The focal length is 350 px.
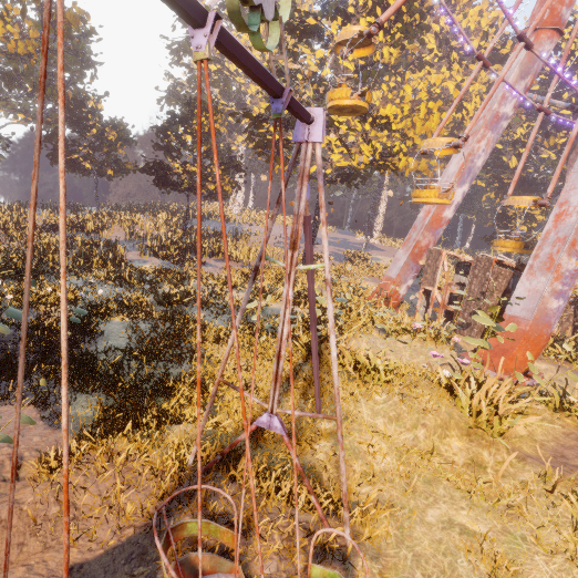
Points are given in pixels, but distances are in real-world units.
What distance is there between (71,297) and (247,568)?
1308cm

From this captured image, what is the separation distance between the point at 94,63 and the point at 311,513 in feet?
155

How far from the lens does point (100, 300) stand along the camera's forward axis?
1495cm

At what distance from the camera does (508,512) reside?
21.2 ft

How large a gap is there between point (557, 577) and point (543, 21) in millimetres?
23856

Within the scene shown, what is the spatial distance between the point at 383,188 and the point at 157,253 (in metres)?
41.0

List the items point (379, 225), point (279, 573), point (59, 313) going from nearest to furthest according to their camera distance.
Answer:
1. point (279, 573)
2. point (59, 313)
3. point (379, 225)

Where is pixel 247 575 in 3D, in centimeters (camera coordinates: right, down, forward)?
(-59, 397, 480)

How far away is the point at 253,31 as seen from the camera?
3.04 meters

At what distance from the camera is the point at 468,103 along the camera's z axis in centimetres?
4184

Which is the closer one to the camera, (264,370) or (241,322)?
(264,370)

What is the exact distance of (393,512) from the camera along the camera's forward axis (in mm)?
6201

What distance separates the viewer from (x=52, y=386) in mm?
9193

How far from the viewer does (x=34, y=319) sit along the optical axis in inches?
435

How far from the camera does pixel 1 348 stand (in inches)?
391

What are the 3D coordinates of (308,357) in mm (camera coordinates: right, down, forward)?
(559, 2094, 10877)

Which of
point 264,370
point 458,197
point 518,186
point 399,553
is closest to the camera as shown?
point 399,553

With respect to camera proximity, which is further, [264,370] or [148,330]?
[148,330]

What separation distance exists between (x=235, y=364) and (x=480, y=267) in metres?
11.8

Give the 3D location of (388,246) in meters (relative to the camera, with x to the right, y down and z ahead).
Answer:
(14.29, -6.17, 53.16)

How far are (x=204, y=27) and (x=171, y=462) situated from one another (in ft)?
20.4

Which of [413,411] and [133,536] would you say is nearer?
[133,536]

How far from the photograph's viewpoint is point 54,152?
1244 inches
